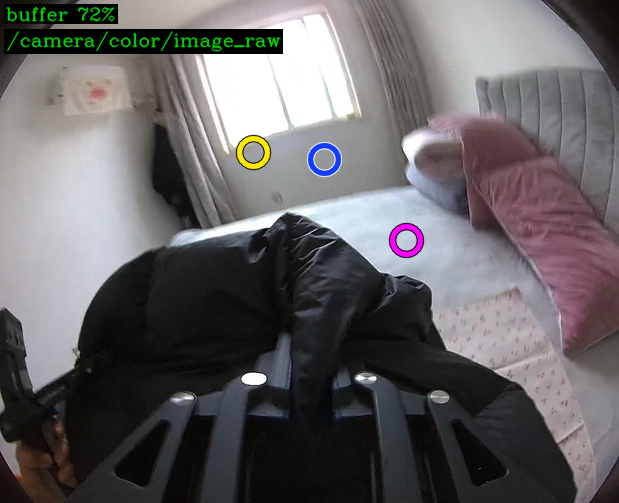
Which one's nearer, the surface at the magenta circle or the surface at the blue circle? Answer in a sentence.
For the surface at the magenta circle versus the surface at the blue circle, closer to the camera is the surface at the magenta circle.
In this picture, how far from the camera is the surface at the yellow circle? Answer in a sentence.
From where the picture was taken, the surface at the yellow circle is about 2.06 m away.
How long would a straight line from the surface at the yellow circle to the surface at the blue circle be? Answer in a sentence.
The straight-line distance between the surface at the yellow circle and the surface at the blue circle is 0.69 m.
